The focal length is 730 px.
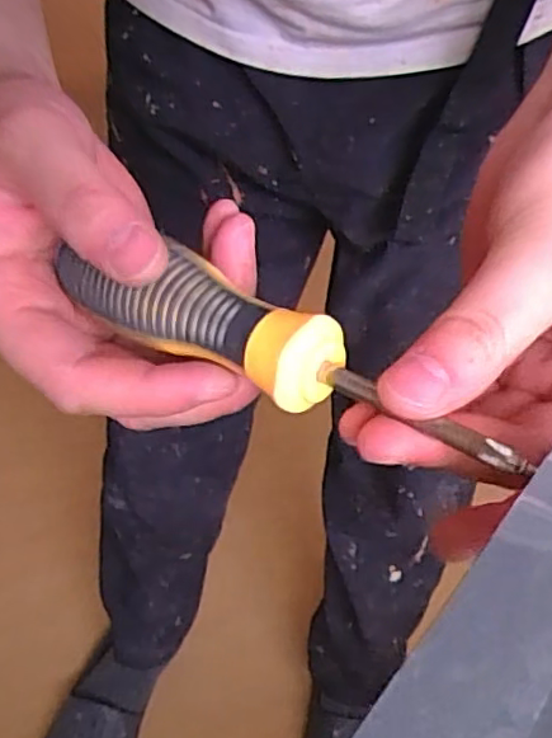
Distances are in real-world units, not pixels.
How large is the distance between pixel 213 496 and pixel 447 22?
55.1 cm

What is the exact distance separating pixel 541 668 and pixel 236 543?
3.286ft

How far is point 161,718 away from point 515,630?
90.7 cm

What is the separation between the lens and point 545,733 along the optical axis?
0.110m

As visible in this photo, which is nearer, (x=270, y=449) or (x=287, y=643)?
(x=287, y=643)

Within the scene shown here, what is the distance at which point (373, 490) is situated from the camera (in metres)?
0.741

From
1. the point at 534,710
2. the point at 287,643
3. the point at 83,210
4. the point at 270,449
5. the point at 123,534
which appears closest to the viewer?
the point at 534,710

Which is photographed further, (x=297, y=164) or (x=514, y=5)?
(x=297, y=164)

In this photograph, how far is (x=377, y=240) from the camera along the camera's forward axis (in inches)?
22.85

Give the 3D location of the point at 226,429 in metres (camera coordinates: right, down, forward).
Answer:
(-0.052, 0.064, 0.767)

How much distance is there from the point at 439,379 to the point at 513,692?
2.90 inches

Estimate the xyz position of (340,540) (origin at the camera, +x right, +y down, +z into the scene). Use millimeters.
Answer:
(73, 192, 818)

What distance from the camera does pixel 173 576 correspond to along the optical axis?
0.874 m

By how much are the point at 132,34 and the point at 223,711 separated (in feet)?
2.614

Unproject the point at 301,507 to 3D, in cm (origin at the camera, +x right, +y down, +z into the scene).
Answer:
(4.1, 22.2, 116.7)

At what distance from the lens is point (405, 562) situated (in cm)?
80.4

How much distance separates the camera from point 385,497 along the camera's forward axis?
2.407 feet

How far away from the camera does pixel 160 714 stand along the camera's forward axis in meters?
0.921

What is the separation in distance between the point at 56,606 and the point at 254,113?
1363 millimetres

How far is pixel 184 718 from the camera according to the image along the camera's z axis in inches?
36.30

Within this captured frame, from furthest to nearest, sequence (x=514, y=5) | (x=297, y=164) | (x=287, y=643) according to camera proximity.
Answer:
(x=287, y=643) > (x=297, y=164) > (x=514, y=5)

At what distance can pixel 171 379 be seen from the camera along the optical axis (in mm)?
196

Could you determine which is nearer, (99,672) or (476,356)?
(476,356)
